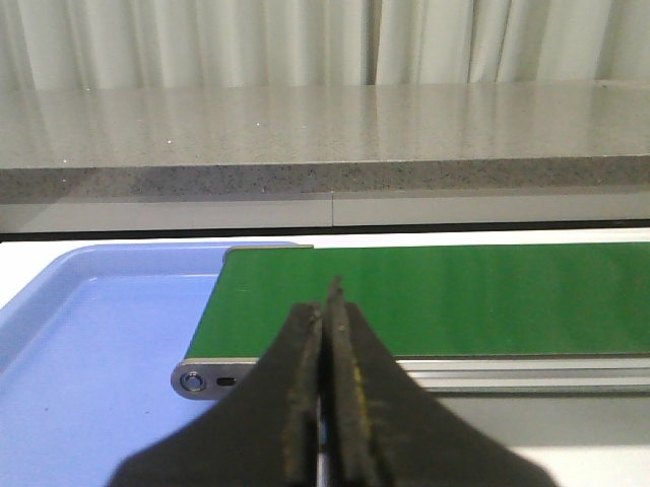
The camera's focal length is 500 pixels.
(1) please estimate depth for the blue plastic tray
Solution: approx. 0.418 metres
